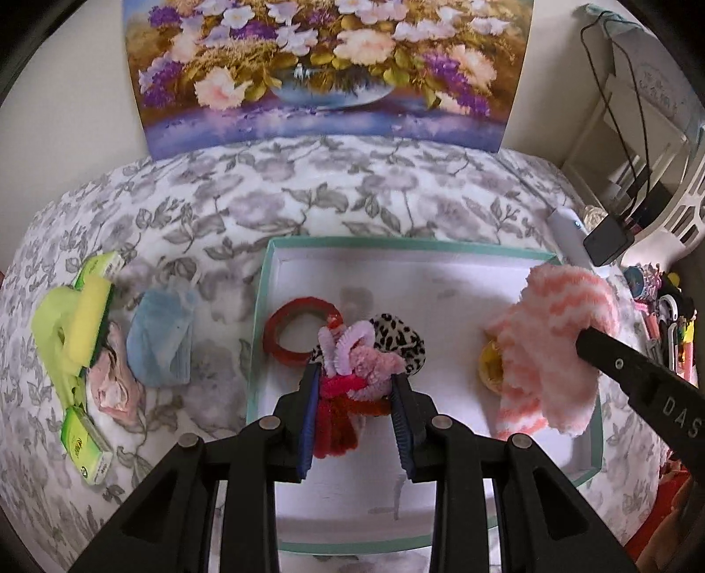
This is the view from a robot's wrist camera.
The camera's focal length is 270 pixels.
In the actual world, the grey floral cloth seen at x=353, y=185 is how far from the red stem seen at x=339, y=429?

The distance from the grey floral cloth seen at x=353, y=185 to the red stem seen at x=339, y=429 is 26.5 cm.

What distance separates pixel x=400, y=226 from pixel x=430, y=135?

The vector from pixel x=400, y=226 to pixel x=430, y=135 has a length of 21.3 cm.

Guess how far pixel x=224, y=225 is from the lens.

From the lens, pixel x=224, y=225 is about 25.4 cm away.

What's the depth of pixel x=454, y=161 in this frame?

Pixel x=454, y=161 is at a depth of 33.7 cm.

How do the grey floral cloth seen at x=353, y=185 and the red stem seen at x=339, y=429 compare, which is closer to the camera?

Of the grey floral cloth seen at x=353, y=185 and the red stem seen at x=339, y=429, the one in front from the camera's view is the red stem.

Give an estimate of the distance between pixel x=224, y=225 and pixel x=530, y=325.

The distance from pixel x=224, y=225 to pixel x=530, y=325 is 28.8 cm.

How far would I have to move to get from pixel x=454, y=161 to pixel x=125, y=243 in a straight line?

Measured in 3D, the distance from pixel x=454, y=161 to pixel x=125, y=243 is 46.1 cm.

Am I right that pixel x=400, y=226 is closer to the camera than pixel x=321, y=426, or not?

no

